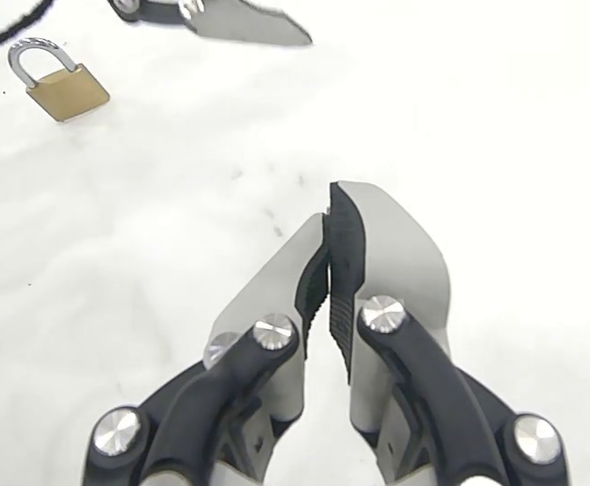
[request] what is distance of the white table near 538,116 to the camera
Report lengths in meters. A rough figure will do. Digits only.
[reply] 0.22
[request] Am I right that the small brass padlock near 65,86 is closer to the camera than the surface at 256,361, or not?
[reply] Nope
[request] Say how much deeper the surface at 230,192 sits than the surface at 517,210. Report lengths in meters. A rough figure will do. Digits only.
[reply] 0.05
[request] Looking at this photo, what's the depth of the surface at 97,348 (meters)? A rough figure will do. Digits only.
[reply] 0.23
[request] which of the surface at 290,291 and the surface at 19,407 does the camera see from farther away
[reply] surface at 19,407
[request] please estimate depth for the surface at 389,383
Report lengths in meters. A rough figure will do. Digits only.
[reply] 0.08
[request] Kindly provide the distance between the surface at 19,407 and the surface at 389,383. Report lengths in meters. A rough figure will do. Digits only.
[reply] 0.23
